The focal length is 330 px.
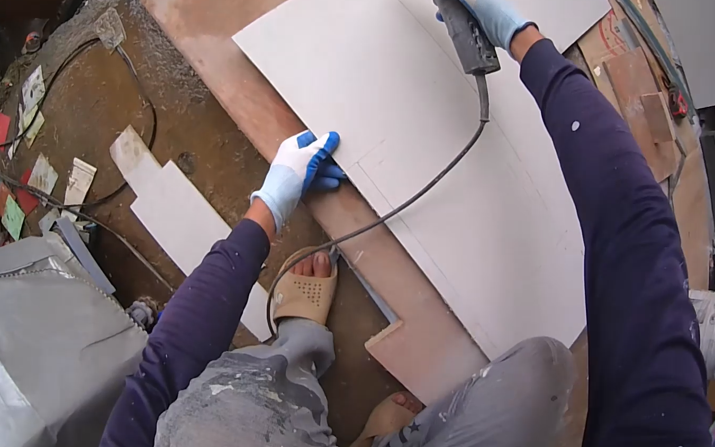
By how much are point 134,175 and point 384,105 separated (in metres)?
0.522

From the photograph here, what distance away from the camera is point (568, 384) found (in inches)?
13.15

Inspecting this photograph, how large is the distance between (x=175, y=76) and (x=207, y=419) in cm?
63.2

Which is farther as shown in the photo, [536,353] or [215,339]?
[536,353]

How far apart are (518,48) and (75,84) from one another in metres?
0.895

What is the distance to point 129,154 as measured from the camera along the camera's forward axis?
54.5cm

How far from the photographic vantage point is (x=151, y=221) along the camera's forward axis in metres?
0.580

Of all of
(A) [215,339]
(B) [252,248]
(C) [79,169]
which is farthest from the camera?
(C) [79,169]

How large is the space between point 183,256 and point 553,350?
2.195 feet

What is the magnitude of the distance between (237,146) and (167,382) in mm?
463

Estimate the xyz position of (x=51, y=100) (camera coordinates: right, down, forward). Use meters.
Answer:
(-0.782, -0.310, 0.506)

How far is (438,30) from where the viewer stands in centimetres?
49.0

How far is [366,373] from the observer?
2.219 feet

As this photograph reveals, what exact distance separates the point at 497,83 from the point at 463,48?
23.2cm

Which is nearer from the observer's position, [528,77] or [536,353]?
[528,77]

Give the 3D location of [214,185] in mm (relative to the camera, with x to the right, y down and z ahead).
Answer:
(-281, -73, 594)

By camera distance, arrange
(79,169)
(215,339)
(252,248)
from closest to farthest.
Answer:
(215,339)
(252,248)
(79,169)

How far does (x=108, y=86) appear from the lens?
1.709ft

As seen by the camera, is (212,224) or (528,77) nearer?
(528,77)

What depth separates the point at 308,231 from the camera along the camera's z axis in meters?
0.622

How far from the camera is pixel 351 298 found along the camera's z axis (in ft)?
2.086

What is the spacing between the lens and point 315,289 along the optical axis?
592 mm

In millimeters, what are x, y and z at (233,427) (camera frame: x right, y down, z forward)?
(-69, 121, 153)
